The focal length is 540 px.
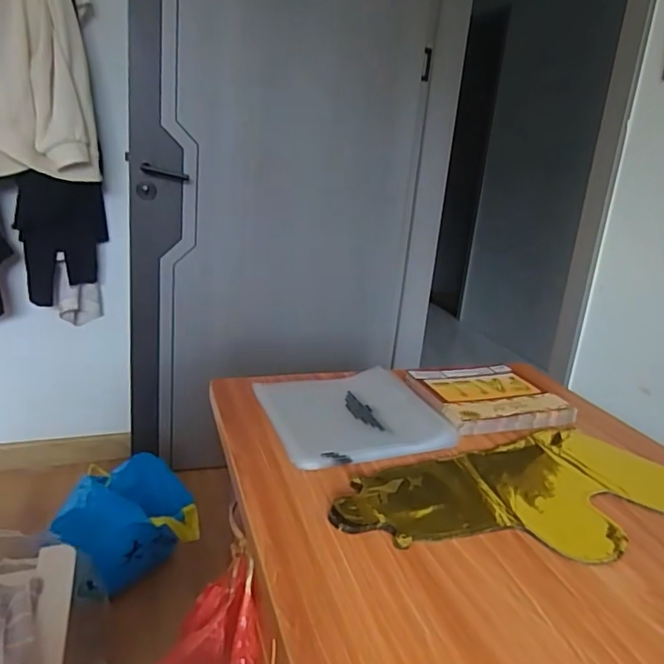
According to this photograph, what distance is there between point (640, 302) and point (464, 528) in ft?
2.577

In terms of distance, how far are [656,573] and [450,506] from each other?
19.2 centimetres

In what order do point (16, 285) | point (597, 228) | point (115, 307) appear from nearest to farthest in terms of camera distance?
1. point (597, 228)
2. point (16, 285)
3. point (115, 307)

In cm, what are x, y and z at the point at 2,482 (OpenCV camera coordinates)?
(-100.8, 46.5, 180.9)

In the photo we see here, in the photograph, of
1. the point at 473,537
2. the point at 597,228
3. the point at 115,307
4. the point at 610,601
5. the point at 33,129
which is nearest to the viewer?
the point at 610,601

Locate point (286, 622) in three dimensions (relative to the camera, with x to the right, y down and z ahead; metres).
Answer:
(-0.030, 0.207, 0.396)

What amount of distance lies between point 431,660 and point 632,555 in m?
0.236

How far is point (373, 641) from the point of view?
1.258ft

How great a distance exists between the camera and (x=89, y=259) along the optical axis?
5.547ft

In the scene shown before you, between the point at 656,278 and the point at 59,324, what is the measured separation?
67.55 inches

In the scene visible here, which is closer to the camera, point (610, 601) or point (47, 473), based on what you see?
point (610, 601)

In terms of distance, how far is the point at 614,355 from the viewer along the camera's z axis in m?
1.102

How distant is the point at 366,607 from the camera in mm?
414

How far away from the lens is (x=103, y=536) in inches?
52.48

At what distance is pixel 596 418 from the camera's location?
2.437 ft

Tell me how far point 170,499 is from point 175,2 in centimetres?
146.0

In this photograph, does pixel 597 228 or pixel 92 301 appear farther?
pixel 92 301

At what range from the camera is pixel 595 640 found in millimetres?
391

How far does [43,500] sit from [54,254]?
795 mm

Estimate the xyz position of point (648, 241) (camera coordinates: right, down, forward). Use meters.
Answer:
(0.630, -0.179, 1.001)

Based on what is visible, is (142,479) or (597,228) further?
(142,479)

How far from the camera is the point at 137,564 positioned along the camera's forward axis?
1.372 meters

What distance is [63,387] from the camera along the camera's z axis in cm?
190.2
